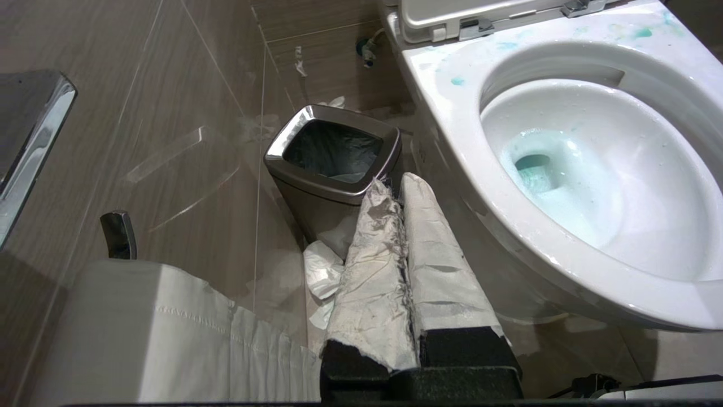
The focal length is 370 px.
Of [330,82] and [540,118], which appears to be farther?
[330,82]

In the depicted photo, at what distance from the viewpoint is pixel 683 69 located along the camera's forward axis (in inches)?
18.91

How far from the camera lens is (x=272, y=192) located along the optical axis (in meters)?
0.704

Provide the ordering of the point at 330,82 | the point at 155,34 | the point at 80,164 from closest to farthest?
the point at 80,164 → the point at 155,34 → the point at 330,82

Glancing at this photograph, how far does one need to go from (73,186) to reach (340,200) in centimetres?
38.1

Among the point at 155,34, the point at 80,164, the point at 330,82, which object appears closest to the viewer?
the point at 80,164

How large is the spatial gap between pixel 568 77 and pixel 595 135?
9.8 cm

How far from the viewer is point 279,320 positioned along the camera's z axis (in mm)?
566

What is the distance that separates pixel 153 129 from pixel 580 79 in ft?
1.919

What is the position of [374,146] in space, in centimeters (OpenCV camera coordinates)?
(1.8, -11.6, 69.8)

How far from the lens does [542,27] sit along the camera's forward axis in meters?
0.543

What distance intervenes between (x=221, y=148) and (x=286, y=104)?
560 millimetres

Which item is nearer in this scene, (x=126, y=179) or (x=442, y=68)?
(x=126, y=179)

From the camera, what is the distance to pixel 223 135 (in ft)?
1.698

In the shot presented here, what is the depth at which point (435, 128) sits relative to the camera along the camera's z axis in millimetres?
506

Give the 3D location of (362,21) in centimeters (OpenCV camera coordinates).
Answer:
(-0.6, -45.9, 91.1)

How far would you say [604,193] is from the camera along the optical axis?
0.545m

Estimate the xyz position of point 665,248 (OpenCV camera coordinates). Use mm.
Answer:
(379, 51, 469)

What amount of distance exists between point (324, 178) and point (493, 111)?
281 millimetres

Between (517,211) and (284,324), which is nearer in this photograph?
(517,211)

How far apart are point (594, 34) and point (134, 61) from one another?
0.576m

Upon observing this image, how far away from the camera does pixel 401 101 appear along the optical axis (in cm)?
110.8

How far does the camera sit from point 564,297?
38.7cm
